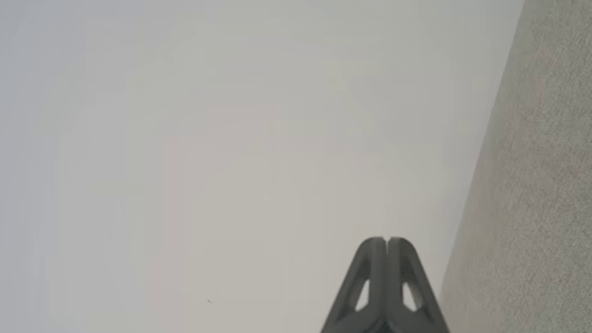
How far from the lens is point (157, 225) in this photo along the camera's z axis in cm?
66.6

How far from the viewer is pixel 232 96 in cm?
59.7

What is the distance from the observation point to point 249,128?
2.011 ft

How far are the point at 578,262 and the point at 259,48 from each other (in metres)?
0.45

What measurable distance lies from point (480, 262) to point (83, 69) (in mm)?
490

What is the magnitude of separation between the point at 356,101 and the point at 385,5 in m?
0.12

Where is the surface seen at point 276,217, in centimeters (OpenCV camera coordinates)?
(-2.6, 7.3, 66.3)

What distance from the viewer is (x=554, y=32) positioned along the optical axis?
253 mm

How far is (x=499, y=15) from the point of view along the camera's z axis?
19.89 inches

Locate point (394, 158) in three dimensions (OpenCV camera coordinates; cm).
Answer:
(13.2, -1.0, 60.8)

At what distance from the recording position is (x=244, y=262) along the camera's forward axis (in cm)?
69.9

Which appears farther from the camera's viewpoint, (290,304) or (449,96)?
(290,304)

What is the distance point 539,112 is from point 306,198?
41.4 cm

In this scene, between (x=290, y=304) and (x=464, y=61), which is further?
(x=290, y=304)

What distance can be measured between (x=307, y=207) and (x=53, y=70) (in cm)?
34.3

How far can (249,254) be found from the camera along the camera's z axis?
693 millimetres

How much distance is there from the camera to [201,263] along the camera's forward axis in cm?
69.8

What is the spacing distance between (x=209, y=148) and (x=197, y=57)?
11.8 centimetres

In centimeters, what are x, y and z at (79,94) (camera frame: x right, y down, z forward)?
(-25.0, -8.4, 59.1)

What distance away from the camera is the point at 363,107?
0.58 meters
